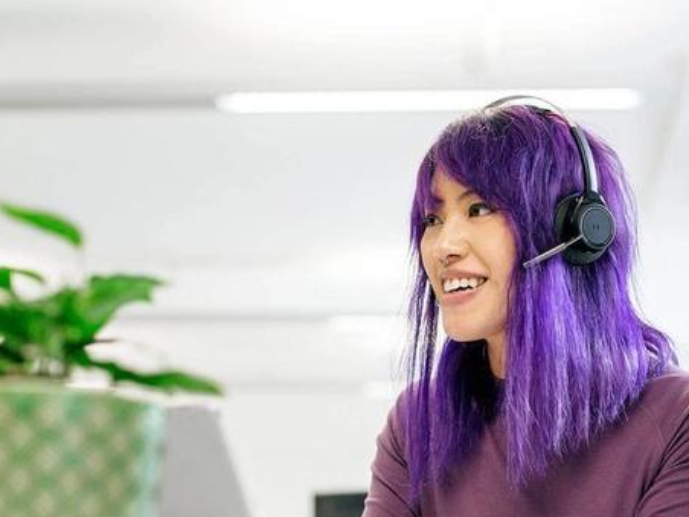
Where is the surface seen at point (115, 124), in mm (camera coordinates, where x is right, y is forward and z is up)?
(-927, 5975, 542)

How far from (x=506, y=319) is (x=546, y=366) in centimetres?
8

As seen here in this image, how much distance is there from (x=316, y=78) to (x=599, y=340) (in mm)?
3972

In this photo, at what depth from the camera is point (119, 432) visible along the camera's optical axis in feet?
2.15

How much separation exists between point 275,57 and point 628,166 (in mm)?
1968

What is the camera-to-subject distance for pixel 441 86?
17.6ft

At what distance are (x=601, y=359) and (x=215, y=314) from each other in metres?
7.85

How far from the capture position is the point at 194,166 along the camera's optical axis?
21.4ft

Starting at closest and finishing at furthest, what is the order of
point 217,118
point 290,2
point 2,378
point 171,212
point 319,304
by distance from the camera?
point 2,378 → point 290,2 → point 217,118 → point 171,212 → point 319,304

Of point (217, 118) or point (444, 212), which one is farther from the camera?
point (217, 118)

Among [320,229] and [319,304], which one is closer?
[320,229]

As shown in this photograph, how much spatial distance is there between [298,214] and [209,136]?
1.23 metres

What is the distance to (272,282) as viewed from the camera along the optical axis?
28.6 feet

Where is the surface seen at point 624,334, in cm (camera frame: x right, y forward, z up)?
(29, 153, -8)

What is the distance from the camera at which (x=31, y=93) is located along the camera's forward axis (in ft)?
18.4

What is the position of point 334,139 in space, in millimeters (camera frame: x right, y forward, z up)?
(-42, 6164, 493)

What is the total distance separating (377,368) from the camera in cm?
1108

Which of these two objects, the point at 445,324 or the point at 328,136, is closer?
the point at 445,324

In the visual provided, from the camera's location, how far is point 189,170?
655cm

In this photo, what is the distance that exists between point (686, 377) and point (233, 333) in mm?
8553

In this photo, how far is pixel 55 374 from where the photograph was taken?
0.72m

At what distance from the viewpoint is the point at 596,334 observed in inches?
59.7

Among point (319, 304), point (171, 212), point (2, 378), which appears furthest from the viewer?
point (319, 304)
